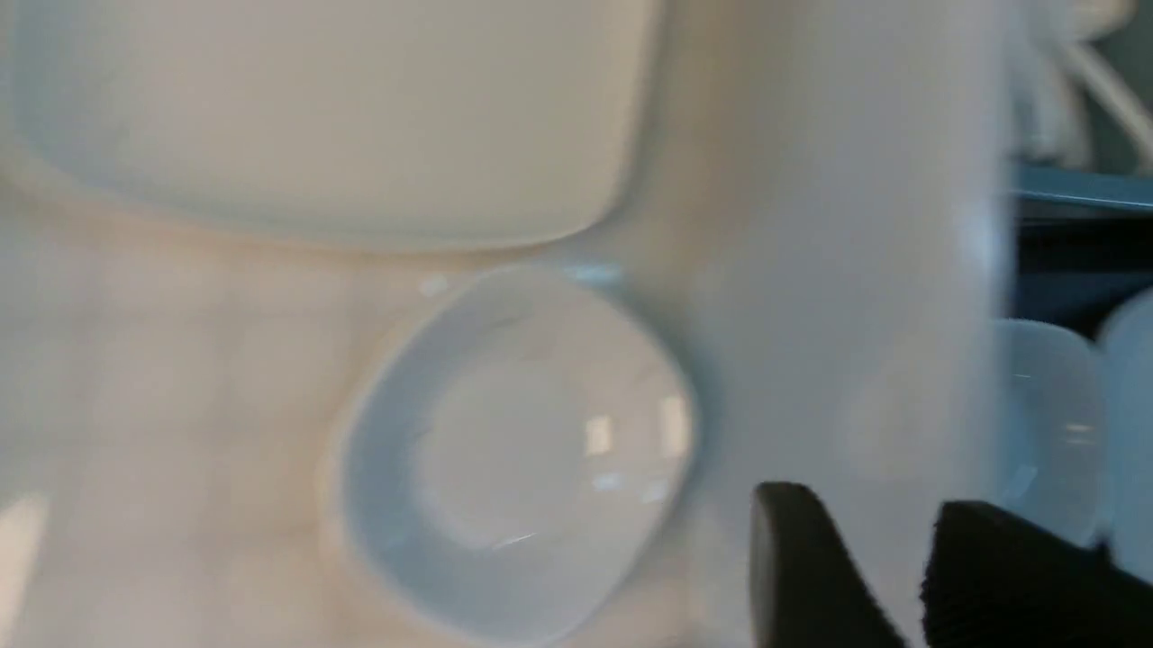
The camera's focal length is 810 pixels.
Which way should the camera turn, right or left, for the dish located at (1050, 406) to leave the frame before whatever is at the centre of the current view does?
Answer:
left
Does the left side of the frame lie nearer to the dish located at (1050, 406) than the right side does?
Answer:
no
